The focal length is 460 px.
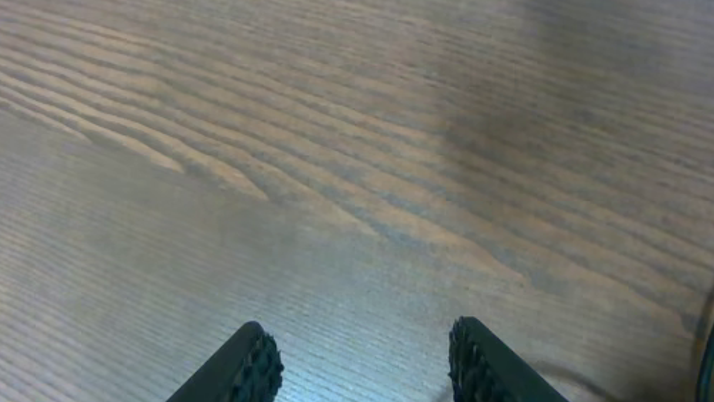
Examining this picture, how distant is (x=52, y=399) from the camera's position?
0.948 ft

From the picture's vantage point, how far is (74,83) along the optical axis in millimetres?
321

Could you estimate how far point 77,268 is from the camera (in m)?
0.299

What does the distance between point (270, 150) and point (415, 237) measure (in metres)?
0.106

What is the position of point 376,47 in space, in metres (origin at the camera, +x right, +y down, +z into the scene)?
(0.013, -0.098, 0.292)

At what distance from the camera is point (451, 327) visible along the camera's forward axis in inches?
10.25

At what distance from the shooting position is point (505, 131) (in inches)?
10.72

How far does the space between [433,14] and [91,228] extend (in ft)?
0.856

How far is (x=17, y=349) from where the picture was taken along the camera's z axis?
0.975ft

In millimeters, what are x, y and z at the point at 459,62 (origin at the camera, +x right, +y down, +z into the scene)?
(63, -86, 283)

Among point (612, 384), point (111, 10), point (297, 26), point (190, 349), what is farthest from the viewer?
point (111, 10)

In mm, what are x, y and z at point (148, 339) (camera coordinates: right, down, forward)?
(-127, 85, 285)

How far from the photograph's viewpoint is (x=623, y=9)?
0.273 meters

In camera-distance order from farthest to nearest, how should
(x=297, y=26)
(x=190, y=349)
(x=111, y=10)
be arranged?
(x=111, y=10) > (x=297, y=26) > (x=190, y=349)

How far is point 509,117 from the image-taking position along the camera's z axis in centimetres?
27.3

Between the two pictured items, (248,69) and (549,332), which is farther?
(248,69)

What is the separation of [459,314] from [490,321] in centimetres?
1.7

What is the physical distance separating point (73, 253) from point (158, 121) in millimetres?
102

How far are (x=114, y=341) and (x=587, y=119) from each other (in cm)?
31.5

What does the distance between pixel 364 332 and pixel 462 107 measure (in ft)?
0.475

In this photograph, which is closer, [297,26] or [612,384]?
[612,384]

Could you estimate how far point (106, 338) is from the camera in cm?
28.9

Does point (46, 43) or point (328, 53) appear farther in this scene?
point (46, 43)
